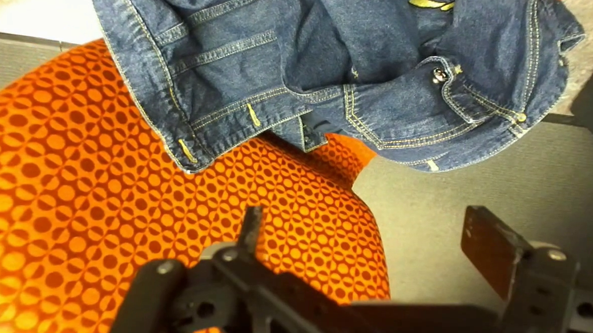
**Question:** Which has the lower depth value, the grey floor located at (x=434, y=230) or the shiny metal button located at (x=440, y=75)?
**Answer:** The shiny metal button, it seems.

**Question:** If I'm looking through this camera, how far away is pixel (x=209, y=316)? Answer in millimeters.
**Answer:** Close to 114 mm.

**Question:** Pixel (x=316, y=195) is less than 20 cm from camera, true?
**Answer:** no

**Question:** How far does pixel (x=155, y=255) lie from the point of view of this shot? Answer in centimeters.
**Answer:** It's 33.5 cm away.

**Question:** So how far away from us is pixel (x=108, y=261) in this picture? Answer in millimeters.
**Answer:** I'd estimate 303 mm.

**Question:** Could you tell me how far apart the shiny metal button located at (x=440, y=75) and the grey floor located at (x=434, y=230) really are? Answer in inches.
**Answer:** roughly 54.0 in

